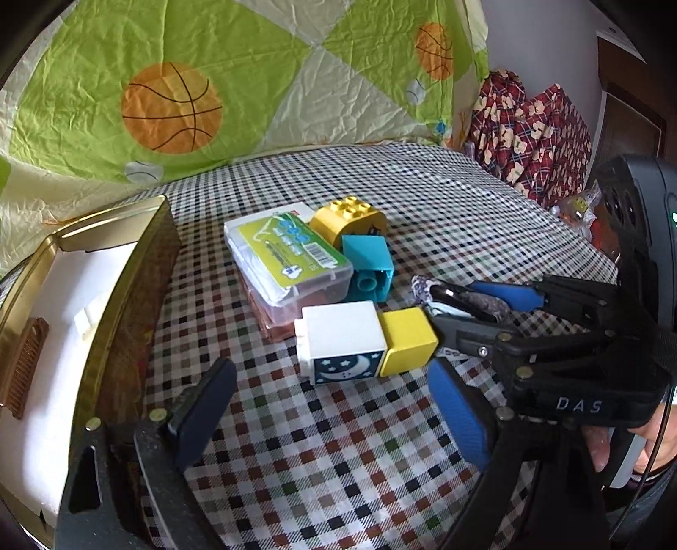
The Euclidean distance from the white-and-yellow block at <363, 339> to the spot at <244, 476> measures 9.0 cm.
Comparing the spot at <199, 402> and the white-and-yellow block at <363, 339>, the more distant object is the white-and-yellow block at <363, 339>.
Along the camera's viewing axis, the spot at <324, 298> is 14.4 cm out.
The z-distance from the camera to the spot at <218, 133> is 31.6 cm.
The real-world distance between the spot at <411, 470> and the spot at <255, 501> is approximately 7.6 cm.
